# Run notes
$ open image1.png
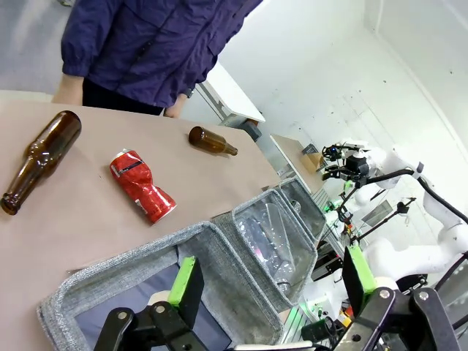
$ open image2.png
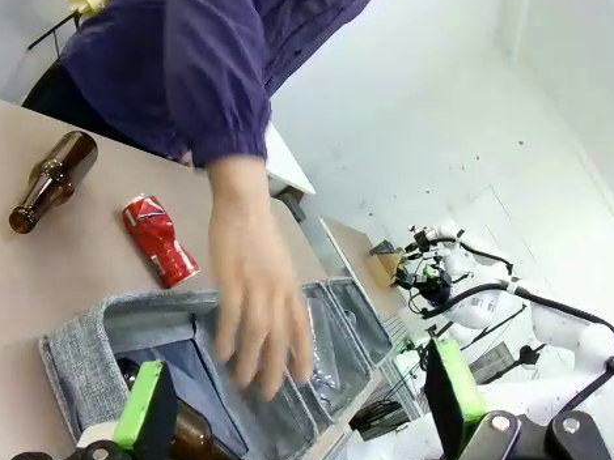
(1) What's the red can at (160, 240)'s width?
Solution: 52 millimeters
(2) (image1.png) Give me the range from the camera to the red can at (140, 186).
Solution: 401 millimeters
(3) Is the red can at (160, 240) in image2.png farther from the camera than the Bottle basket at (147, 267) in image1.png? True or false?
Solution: true
